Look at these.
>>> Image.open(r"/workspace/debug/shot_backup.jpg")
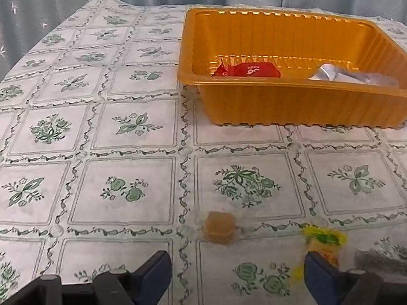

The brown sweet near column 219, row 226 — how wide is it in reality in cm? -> approx. 2.4 cm
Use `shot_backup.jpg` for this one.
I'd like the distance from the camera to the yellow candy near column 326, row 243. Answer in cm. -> approx. 21.5 cm
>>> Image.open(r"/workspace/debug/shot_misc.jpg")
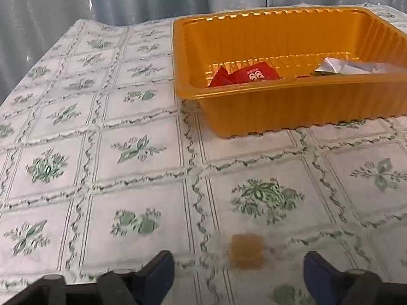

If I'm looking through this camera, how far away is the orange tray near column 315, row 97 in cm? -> approx. 26.0 cm
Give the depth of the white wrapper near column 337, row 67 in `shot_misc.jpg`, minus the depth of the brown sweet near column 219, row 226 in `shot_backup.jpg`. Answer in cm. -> 12.5 cm
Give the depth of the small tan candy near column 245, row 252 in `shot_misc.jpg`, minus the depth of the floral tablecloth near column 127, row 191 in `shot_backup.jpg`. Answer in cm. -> -5.0 cm
